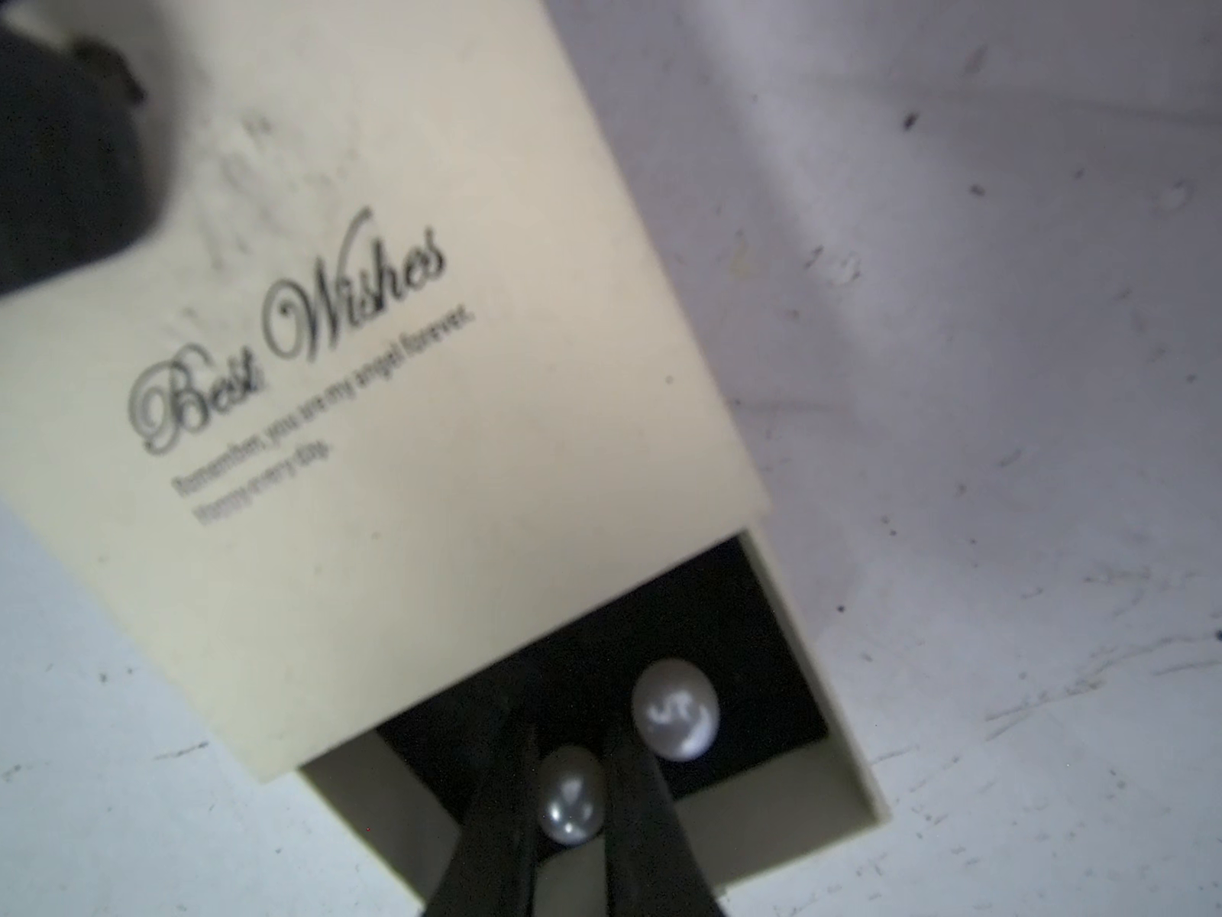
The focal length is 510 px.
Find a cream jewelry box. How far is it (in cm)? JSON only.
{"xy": [398, 316], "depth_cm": 5.8}
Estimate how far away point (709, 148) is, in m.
0.08
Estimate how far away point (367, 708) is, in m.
0.07
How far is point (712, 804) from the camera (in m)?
0.09
